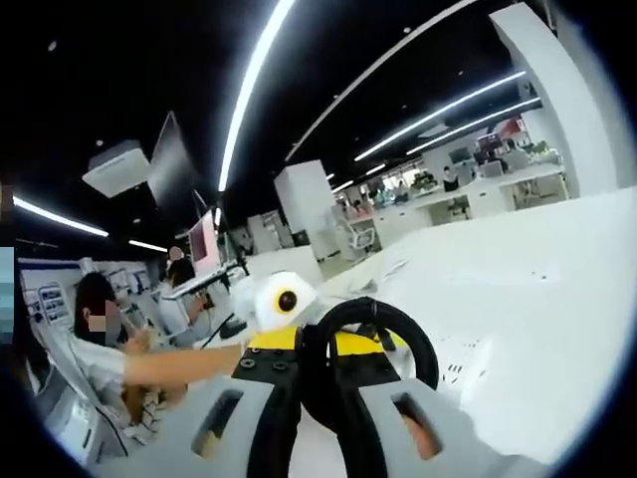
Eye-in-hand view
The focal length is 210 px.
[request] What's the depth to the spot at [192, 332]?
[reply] Estimated at 1.06 m.
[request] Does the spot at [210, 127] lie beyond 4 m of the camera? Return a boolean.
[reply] False
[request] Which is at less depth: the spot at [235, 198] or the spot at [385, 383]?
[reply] The spot at [385, 383], it seems.
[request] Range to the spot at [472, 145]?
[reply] About 3.49 m from the camera.
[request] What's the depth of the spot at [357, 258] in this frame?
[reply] Looks like 3.42 m.
